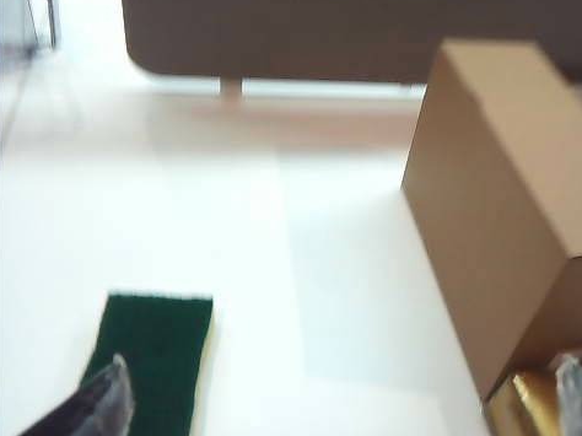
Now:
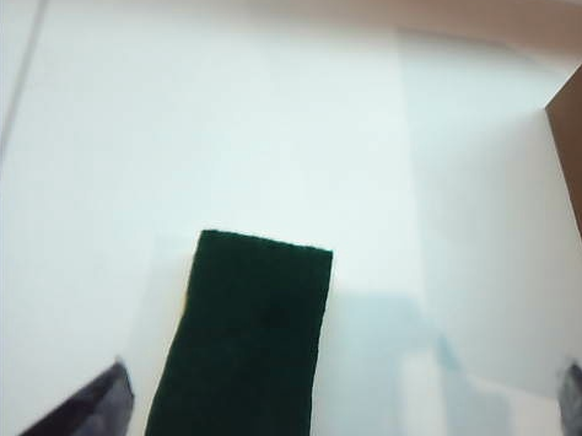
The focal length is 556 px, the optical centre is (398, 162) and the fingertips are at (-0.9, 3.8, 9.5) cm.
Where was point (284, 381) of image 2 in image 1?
[171, 387]
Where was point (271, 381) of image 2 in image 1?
[161, 388]
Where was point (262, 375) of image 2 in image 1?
[154, 385]
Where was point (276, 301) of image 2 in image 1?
[167, 336]
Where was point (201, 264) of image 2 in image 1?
[109, 316]
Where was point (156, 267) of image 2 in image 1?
[78, 332]
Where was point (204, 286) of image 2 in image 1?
[111, 330]
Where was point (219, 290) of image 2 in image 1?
[122, 332]
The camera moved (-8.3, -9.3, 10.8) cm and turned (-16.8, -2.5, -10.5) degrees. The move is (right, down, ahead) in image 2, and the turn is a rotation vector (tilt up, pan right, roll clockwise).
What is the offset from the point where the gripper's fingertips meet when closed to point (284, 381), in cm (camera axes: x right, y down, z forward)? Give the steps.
Same point in image 1: (171, 387)
Lens distortion: small
Corrected for the turn = (171, 387) rotated by (16.8, 2.5, 10.5) degrees = (191, 173)
Shift in y = 173 - 381 = -208 px
Pixels from centre = 173 - 162 = 11 px
Depth = (focal length · move down - pixels from centre · move ahead) / shift = (556 · (-9.3) - 11 · 10.8) / (-208) = (-5170.8 - 118.8) / (-208) = -5289.6 / (-208) = 25.4 cm
Right of the camera = (x - centre x) · depth / focal length = (284 - 398) · 25.4 / 556 = -5.2 cm
Down from the camera = (y - centre y) · depth / focal length = (381 - 162) · 25.4 / 556 = 10.0 cm
Offset = (right, down, depth) - fingertips = (-5.2, 10.0, 25.4) - (-0.9, 3.8, 9.5) = (-4.3, 6.2, 15.9) cm
Is that point where the fingertips would close? no
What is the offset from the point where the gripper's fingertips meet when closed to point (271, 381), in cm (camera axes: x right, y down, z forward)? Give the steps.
Same point in image 1: (161, 388)
Lens distortion: small
Corrected for the turn = (161, 388) rotated by (16.8, 2.5, 10.5) degrees = (182, 172)
Shift in y = 172 - 381 = -209 px
Pixels from centre = 172 - 162 = 10 px
Depth = (focal length · move down - pixels from centre · move ahead) / shift = (556 · (-9.3) - 10 · 10.8) / (-209) = (-5170.8 - 108) / (-209) = -5278.8 / (-209) = 25.3 cm
Right of the camera = (x - centre x) · depth / focal length = (271 - 398) · 25.3 / 556 = -5.8 cm
Down from the camera = (y - centre y) · depth / focal length = (381 - 162) · 25.3 / 556 = 10.0 cm
Offset = (right, down, depth) - fingertips = (-5.8, 10.0, 25.3) - (-0.9, 3.8, 9.5) = (-4.9, 6.2, 15.8) cm
Is that point where the fingertips would close? no
